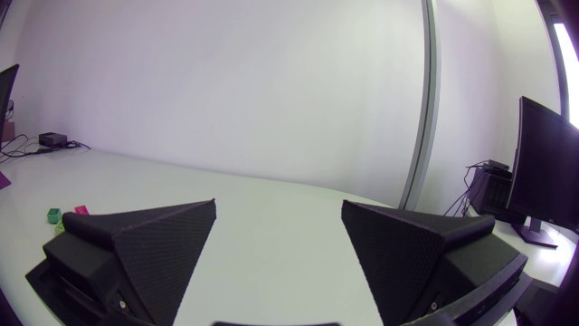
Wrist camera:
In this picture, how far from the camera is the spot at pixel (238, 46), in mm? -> 704 mm
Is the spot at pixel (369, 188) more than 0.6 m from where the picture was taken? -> yes
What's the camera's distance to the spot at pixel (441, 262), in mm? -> 38 mm
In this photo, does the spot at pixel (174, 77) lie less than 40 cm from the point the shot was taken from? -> no
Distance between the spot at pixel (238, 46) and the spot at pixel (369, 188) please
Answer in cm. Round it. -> 81 cm
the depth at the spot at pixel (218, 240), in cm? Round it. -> 36 cm
